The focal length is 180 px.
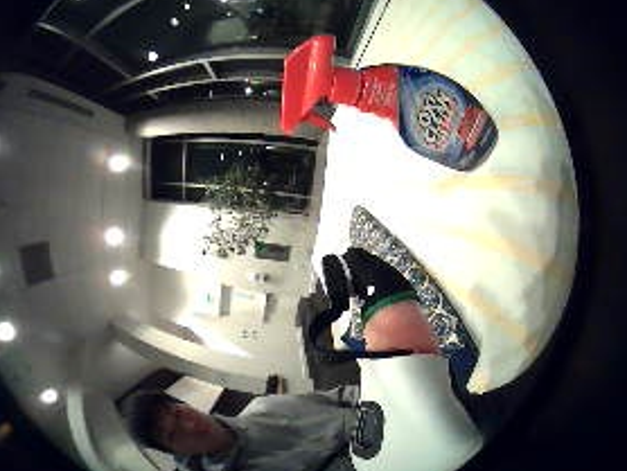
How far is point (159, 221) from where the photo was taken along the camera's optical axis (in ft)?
8.765

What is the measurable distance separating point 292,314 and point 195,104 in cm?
417.1

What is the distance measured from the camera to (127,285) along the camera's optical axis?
2.280 meters

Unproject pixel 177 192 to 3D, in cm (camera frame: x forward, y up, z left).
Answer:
(286.3, 88.3, 282.1)

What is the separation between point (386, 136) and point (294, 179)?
3.096 meters

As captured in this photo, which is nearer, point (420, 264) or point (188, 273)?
point (420, 264)

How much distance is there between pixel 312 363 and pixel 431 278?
2.921 meters

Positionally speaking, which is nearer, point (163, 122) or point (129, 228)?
point (163, 122)

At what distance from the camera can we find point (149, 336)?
6.534ft

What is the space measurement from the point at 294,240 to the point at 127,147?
154.71 inches

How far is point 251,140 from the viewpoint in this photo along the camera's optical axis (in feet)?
9.646

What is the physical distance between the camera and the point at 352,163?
57.0cm

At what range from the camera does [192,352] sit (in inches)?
82.41

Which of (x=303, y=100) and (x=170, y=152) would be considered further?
(x=170, y=152)

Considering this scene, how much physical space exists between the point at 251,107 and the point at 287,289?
3245 mm

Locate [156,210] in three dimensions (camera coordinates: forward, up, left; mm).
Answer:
(2640, 471, 3181)

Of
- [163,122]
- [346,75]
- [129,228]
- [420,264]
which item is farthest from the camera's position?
[129,228]

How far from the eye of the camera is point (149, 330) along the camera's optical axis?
6.971ft

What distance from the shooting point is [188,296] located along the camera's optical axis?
9.429 feet

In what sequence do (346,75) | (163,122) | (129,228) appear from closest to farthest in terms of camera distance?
(346,75) → (163,122) → (129,228)

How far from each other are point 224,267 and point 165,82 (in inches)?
130.98

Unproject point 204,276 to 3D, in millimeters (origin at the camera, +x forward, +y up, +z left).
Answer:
(2932, -839, 2087)

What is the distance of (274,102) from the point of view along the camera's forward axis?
2058mm
